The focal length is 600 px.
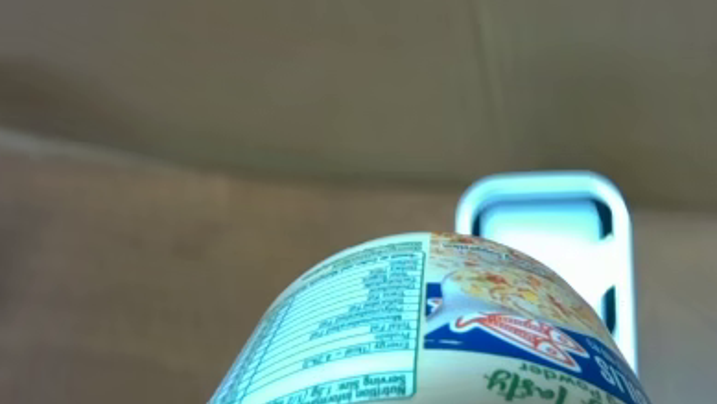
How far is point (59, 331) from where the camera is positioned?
0.485 meters

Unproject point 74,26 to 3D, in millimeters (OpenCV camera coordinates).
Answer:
(-203, -126, 469)

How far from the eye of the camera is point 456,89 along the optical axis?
0.359m

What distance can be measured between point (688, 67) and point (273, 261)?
30.7cm

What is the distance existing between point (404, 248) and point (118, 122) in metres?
0.507

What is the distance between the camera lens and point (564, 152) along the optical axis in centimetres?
36.3

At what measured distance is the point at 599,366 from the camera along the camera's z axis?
7.4 cm

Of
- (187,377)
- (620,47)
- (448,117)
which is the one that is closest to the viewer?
(620,47)

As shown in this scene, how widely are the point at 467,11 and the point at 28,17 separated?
13.64 inches

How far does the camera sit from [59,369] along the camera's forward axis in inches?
18.15

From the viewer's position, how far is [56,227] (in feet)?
1.854

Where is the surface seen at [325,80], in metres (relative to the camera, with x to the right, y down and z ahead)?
(-0.020, -0.079, 0.400)

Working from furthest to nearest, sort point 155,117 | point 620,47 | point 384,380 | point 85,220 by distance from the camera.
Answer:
point 85,220, point 155,117, point 620,47, point 384,380

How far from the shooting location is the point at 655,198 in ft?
1.186

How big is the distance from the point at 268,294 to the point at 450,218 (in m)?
0.142

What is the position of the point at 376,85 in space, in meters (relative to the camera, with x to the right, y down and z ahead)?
(0.013, -0.073, 0.384)

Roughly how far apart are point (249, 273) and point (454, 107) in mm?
199

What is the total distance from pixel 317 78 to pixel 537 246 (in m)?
0.187

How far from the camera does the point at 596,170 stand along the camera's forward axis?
1.193 feet

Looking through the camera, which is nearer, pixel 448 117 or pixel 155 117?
pixel 448 117

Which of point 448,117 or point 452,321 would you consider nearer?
point 452,321

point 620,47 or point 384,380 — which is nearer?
point 384,380

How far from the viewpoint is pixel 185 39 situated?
426 millimetres
